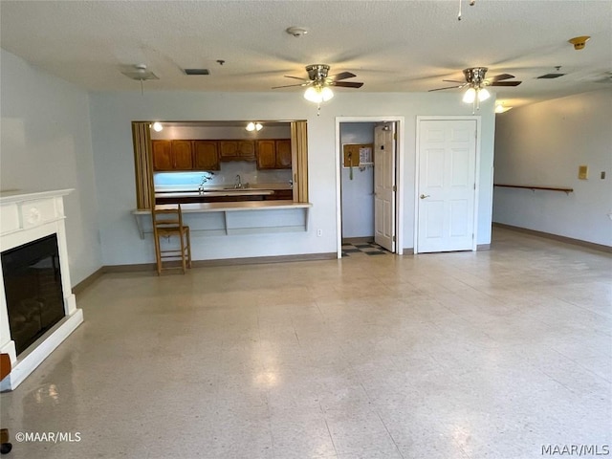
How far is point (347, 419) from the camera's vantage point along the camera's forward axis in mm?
2283

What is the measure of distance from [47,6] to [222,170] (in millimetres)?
7054

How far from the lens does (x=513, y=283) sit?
475cm

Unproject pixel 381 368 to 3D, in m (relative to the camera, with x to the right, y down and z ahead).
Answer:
(0.52, 0.96, 2.85)

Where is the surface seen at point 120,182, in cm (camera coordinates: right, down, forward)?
(-252, -64, 559)

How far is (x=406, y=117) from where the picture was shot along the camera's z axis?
6105mm

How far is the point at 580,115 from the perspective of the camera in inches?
257

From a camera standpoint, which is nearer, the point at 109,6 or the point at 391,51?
the point at 109,6

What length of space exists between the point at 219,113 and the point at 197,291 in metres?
2.48

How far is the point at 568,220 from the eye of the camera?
22.7 feet

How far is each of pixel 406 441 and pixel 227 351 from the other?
1.56 m

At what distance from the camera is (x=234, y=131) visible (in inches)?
372

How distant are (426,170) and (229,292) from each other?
3515 mm

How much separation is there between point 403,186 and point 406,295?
91.4 inches

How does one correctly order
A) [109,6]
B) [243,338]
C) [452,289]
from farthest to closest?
1. [452,289]
2. [243,338]
3. [109,6]

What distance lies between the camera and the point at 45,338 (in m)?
3.17

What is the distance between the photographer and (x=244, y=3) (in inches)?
104

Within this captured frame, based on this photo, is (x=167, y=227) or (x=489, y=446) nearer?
(x=489, y=446)

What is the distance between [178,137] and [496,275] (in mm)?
7121

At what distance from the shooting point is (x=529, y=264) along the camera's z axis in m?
5.63

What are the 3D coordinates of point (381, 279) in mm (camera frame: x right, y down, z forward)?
(925, 618, 5066)

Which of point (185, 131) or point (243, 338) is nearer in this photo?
point (243, 338)

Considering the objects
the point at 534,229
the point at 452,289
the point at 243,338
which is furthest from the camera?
the point at 534,229
